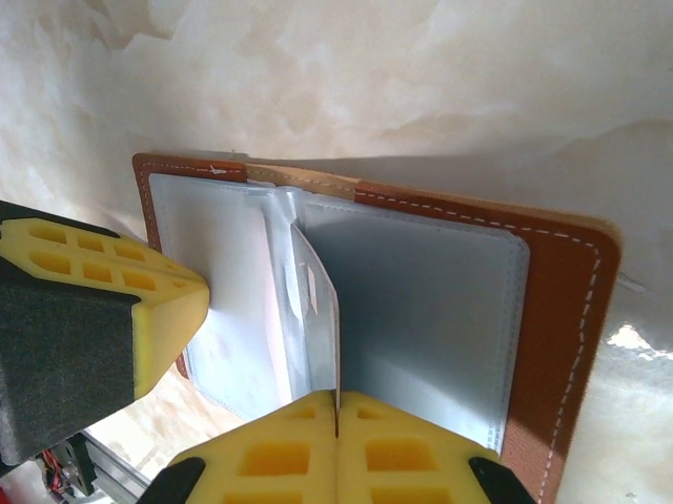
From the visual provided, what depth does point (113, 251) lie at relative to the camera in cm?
13.5

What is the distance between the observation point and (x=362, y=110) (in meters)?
0.104

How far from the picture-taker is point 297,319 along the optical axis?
13.6 centimetres

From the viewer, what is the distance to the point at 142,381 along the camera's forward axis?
125 millimetres

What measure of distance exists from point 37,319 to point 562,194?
124 millimetres

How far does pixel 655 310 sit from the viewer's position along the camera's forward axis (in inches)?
3.31

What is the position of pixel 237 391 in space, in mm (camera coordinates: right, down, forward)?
(-42, 57, 175)

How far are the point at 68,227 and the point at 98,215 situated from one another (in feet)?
0.215

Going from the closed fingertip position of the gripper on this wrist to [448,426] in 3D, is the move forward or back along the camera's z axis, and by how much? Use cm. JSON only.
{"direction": "forward", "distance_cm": 2.4}

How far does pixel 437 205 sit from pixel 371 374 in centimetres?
5.7

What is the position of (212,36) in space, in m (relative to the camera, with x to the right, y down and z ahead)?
(-0.036, -0.065, 0.121)

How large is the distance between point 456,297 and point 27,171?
0.235m

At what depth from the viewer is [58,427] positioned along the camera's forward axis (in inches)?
4.54

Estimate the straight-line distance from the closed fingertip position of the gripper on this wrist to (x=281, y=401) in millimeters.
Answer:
73

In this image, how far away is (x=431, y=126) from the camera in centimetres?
9.6

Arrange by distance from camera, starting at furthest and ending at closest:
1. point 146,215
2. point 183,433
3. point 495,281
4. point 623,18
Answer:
point 183,433 > point 146,215 > point 495,281 > point 623,18

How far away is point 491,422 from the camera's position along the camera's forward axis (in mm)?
109

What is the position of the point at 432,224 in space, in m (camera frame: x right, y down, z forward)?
(0.023, -0.008, 0.099)

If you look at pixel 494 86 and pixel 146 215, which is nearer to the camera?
pixel 494 86

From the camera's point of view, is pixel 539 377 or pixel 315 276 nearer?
pixel 539 377

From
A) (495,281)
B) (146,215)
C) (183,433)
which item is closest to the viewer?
(495,281)

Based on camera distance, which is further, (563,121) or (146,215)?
(146,215)

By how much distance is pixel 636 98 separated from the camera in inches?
2.92

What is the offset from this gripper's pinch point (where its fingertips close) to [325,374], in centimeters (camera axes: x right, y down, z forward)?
(-0.4, 0.2, 3.9)

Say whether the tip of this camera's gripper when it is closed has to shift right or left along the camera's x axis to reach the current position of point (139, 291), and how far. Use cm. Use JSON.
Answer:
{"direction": "left", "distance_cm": 5.9}

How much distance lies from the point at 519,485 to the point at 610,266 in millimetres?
52

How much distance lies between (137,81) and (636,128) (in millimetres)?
150
